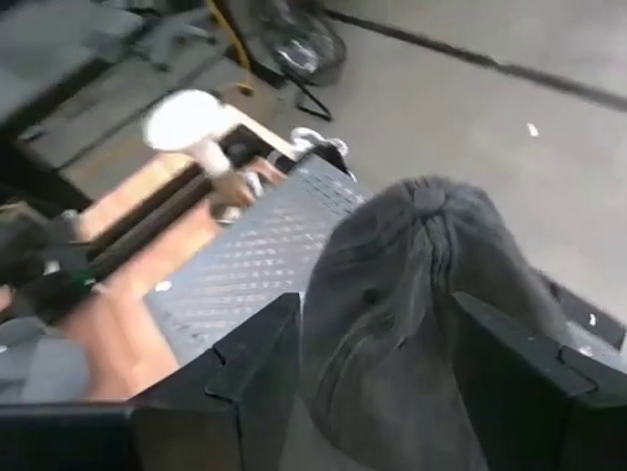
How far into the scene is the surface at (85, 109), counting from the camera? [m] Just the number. 3.023
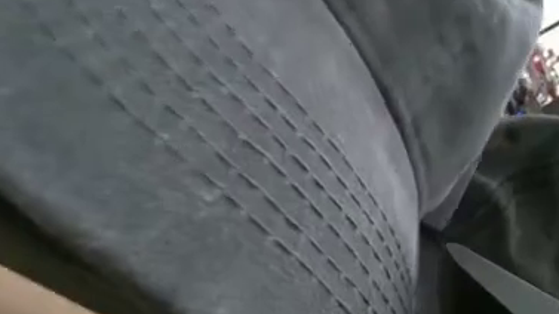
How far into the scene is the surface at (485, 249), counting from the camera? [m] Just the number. 0.228
